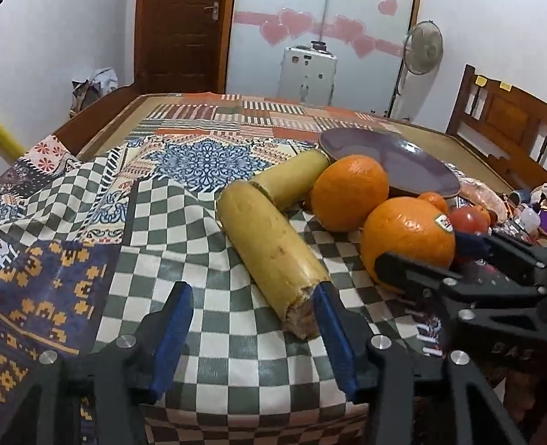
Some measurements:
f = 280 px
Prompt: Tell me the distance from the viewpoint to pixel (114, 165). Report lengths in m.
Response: Maybe 0.293m.

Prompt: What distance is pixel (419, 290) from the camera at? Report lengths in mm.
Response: It's roughly 127mm from the lens.

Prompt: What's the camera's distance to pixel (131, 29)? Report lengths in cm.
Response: About 196.4cm from the camera.

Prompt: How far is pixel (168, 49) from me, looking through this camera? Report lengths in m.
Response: Somewhere near 2.192m.

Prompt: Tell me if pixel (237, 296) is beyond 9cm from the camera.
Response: Yes

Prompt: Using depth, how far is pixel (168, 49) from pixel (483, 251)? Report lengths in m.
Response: The distance is about 2.892m.

